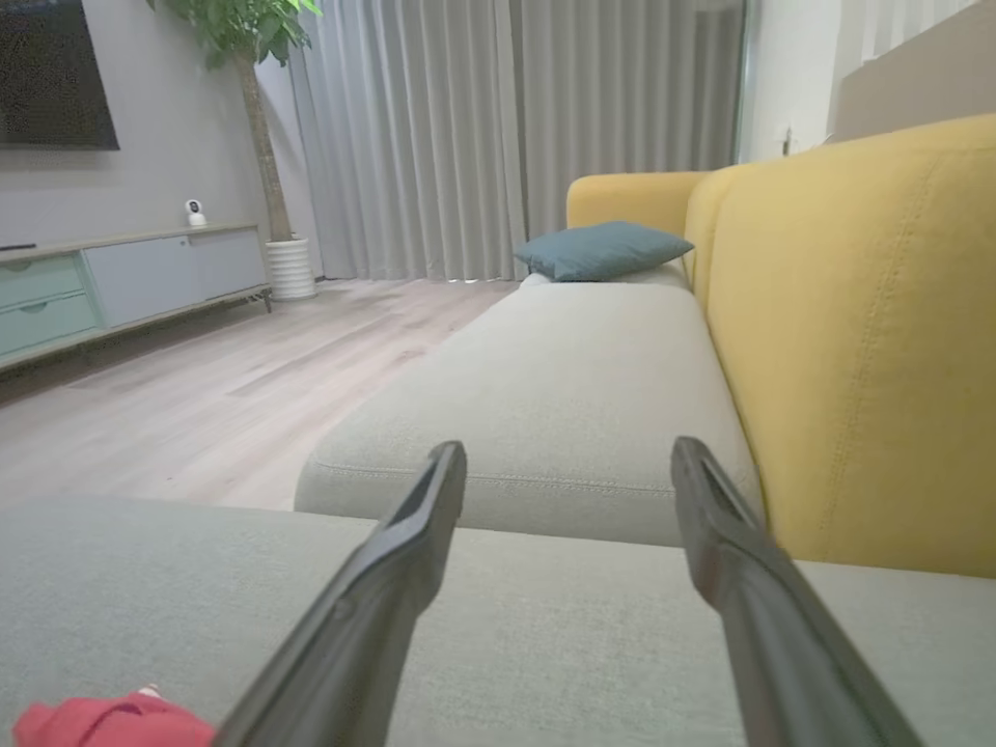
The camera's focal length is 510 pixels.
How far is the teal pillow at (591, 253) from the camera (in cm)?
167.1
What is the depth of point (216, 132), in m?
2.874
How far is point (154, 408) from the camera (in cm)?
166.3
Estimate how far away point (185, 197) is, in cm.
273.1
